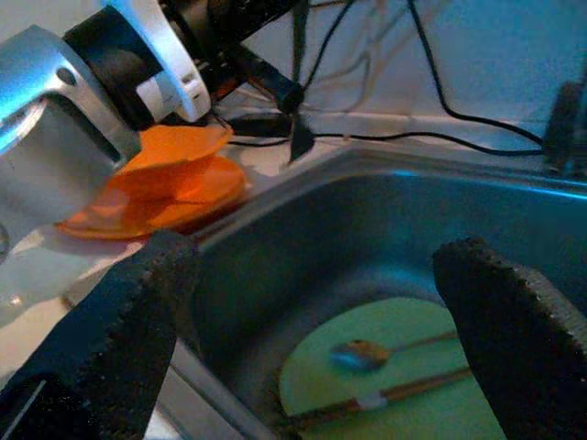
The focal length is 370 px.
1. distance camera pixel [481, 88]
0.449 m
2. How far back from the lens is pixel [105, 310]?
0.063 m
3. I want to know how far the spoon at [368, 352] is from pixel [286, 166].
0.270 m
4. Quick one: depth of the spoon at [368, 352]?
0.395 m
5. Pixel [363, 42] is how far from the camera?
0.519 m
